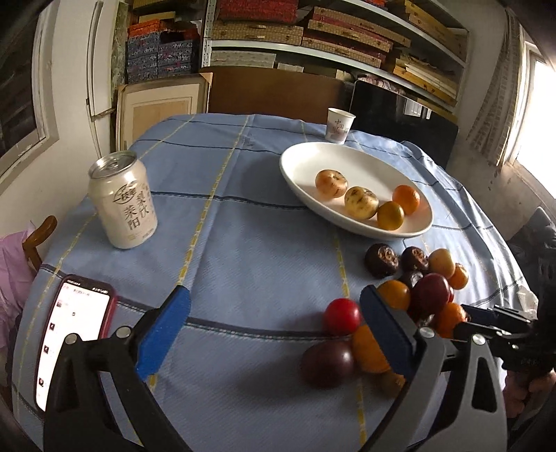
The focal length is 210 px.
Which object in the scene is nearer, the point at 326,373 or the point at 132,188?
the point at 326,373

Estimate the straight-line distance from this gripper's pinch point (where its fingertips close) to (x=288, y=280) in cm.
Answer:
7.1

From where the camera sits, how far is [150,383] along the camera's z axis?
10.8 centimetres

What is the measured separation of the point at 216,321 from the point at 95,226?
7.78 inches

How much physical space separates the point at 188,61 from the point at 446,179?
1501 mm

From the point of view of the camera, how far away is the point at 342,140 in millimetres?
498

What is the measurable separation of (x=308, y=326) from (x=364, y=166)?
0.341 meters

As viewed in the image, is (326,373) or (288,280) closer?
(326,373)

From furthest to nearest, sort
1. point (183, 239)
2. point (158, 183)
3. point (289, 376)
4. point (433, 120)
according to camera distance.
point (433, 120) → point (158, 183) → point (183, 239) → point (289, 376)

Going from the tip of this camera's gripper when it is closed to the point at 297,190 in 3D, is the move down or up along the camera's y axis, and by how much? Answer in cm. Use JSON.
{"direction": "up", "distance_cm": 8.1}

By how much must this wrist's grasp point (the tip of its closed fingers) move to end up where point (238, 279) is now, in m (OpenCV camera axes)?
(-0.033, 0.011, 0.061)

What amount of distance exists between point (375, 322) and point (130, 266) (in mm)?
213

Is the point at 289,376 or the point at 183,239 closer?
the point at 289,376

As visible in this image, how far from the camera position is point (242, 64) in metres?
1.010

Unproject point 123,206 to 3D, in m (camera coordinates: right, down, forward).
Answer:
(-0.137, -0.021, 0.158)

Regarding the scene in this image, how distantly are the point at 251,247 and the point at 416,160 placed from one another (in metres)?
0.597

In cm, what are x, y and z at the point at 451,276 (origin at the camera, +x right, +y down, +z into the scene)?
(22.0, 5.9, 19.4)

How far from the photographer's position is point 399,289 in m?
0.163

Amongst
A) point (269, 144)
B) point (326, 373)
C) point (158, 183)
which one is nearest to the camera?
point (326, 373)

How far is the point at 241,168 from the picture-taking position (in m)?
0.335

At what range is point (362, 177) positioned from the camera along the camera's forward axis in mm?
370

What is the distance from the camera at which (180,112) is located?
1053 mm

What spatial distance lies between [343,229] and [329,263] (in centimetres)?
6.1

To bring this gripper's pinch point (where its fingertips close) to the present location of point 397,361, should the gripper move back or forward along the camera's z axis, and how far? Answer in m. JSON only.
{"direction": "back", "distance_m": 0.067}

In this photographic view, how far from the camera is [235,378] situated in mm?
127

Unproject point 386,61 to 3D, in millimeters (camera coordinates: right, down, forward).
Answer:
(768, -1150, 972)

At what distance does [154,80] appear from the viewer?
3.113 feet
